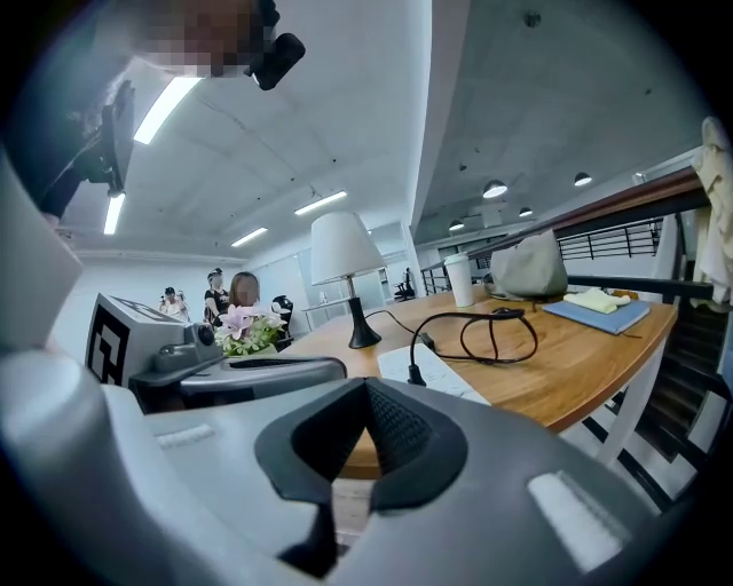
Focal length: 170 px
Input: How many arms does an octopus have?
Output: Eight
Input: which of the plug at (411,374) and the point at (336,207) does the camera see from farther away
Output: The point at (336,207)
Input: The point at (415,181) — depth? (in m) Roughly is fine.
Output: 2.2 m
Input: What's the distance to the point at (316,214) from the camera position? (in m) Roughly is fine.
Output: 4.4 m
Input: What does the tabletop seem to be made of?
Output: Wood
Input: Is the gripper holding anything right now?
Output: No, it looks empty
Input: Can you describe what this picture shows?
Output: A fisheye view past a gray gripper shows a desk with a white-shaded lamp, a black cable, a white cup, a bag and a blue folder or notebook, with flowers and people in a bright room behind.
